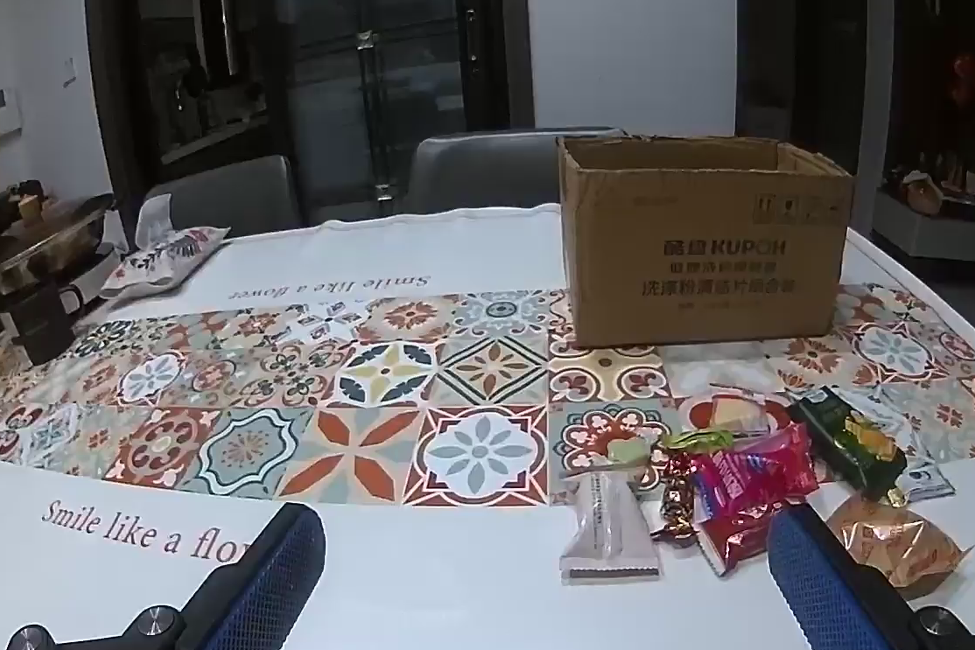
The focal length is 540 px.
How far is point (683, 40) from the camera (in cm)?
130.1
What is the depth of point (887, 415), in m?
0.35
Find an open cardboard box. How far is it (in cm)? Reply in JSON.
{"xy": [706, 242], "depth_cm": 39.5}
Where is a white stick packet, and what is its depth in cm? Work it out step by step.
Pixel: (610, 527)
Edges: (603, 471), (611, 580)
Size in pixels = sqrt((611 - 603)^2 + (580 - 471)^2) = 109 px
True size ≈ 5.9 cm
Depth = focal length * true size / size in pixels = 540 * 5.9 / 109 = 29.2 cm
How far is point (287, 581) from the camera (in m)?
0.09
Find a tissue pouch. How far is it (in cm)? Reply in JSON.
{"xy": [164, 255], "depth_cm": 62.2}
